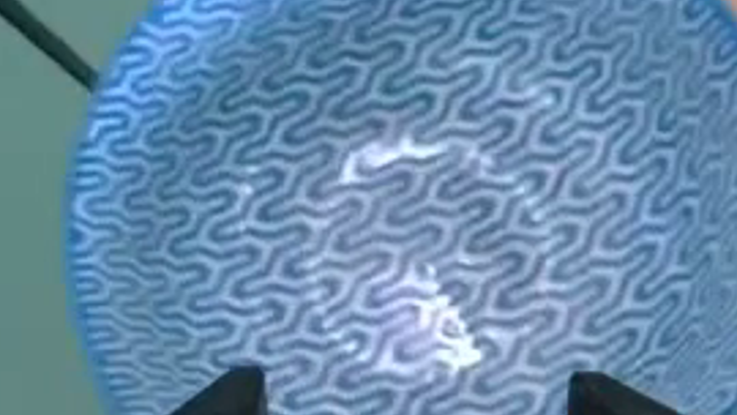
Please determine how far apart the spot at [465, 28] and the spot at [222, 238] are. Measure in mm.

62mm.

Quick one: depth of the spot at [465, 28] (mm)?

171mm.

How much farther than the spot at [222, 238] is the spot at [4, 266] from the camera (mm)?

155mm.

